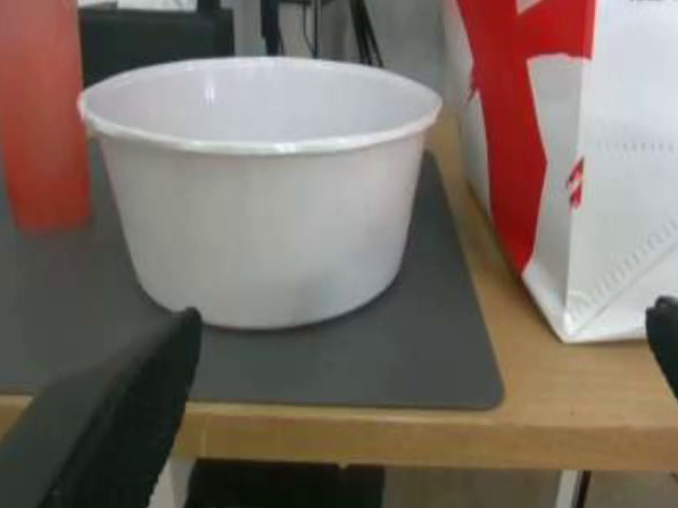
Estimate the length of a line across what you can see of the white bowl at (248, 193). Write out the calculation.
Actual size ≈ 17.8 cm
Edges: (114, 193), (414, 193)
Apparent size = 414 − 114 = 300 px
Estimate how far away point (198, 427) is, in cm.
27.5
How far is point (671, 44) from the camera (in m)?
0.303
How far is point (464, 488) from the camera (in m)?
1.454
